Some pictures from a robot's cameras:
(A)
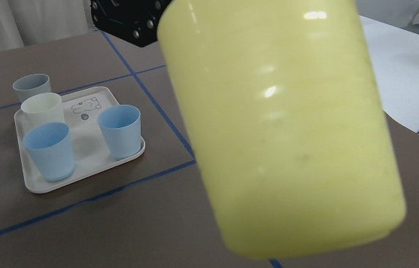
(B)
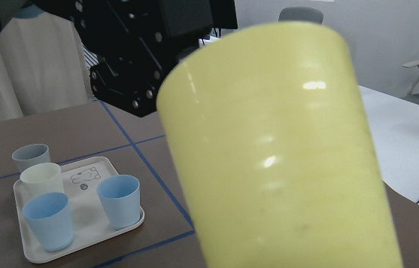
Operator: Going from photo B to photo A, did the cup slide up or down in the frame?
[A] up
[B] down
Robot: [A] up
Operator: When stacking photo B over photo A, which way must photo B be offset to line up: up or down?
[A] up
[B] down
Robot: [A] up
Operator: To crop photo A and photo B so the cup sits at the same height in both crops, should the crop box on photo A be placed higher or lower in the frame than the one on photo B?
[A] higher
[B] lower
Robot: [A] higher
